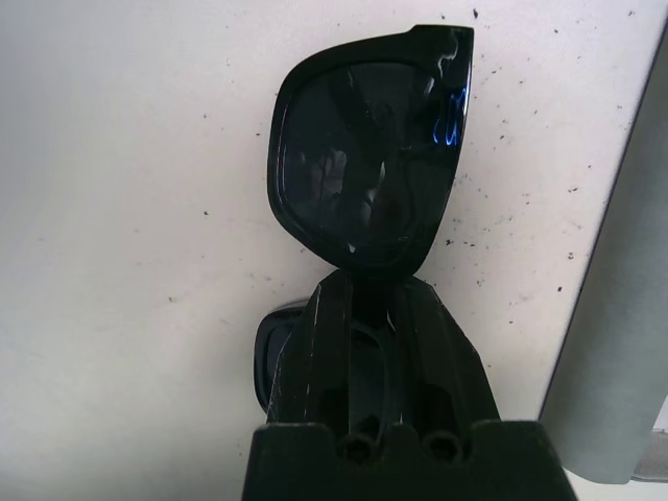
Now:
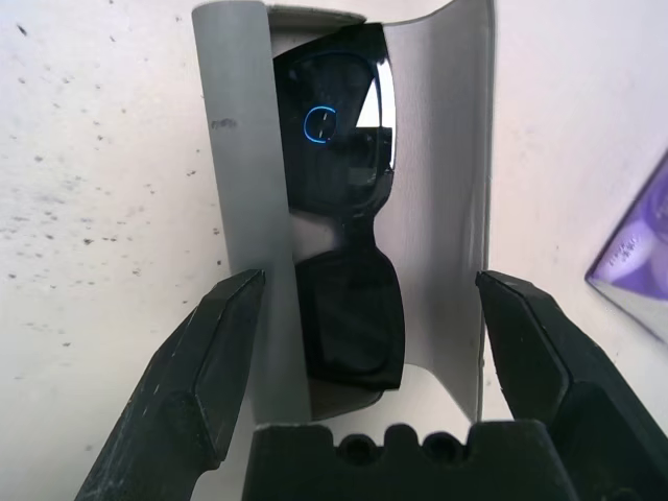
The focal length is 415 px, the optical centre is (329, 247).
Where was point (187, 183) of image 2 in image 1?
[569, 200]
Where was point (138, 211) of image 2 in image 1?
[511, 220]
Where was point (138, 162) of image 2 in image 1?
[532, 169]
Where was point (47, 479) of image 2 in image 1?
hidden
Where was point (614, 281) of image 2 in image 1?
out of view
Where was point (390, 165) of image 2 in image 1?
moved
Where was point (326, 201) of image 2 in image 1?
moved
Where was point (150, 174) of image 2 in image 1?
[538, 185]
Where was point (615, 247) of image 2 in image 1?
out of view
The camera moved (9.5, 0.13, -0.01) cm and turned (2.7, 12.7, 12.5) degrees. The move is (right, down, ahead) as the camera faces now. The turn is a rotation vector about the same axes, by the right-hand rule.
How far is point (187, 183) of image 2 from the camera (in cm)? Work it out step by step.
Match in image 1: (569, 200)
Lens distortion: small
Corrected for the turn = (569, 200) rotated by (-2.7, -12.7, -12.5) degrees = (446, 187)
Shift in x = 446 - 187 = 259 px
Pixels from centre = 446 - 329 = 117 px
Depth = (focal length × move right - pixels from centre × move ahead) / shift = (415 × 9.5 - 117 × (-0.01)) / 259 = (3942.5 - (-1.17)) / 259 = 3943.67 / 259 = 15.2 cm
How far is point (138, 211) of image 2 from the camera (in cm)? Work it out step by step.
Match in image 1: (511, 220)
Lens distortion: small
Corrected for the turn = (511, 220) rotated by (-2.7, -12.7, -12.5) degrees = (403, 214)
Shift in x = 403 - 138 = 265 px
Pixels from centre = 403 - 329 = 74 px
Depth = (focal length × move right - pixels from centre × move ahead) / shift = (415 × 9.5 - 74 × (-0.01)) / 265 = (3942.5 - (-0.74)) / 265 = 3943.24 / 265 = 14.9 cm
